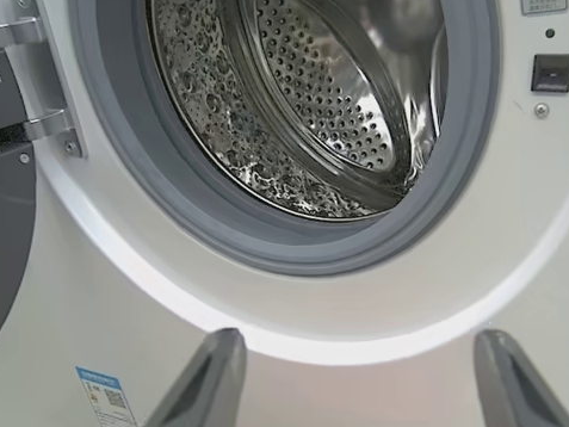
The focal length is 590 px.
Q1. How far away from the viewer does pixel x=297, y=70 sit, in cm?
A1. 84.7 cm.

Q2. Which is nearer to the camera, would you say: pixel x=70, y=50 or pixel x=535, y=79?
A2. Pixel x=535, y=79.

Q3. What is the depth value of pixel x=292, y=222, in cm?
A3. 52.7 cm.

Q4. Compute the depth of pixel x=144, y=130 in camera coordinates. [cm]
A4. 52.8 cm.

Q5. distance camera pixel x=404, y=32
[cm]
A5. 74.1 cm.

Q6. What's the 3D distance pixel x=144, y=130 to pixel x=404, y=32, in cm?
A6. 36.6 cm.

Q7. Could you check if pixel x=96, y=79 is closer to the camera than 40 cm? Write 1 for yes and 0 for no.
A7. 0

